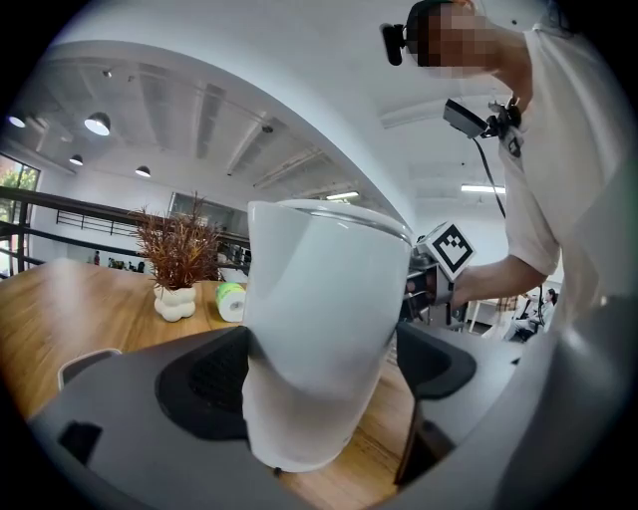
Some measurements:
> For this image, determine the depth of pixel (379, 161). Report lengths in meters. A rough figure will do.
Roughly 2.16 m.
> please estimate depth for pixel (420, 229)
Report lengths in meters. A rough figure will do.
Roughly 4.04 m.
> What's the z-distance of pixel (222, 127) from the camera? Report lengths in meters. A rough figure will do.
Roughly 2.84 m.
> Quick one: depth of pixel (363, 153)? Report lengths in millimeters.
Roughly 1830 mm.
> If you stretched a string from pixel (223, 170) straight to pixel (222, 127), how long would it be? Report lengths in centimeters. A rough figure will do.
Roughly 257 cm.
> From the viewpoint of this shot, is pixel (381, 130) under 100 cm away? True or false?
False.
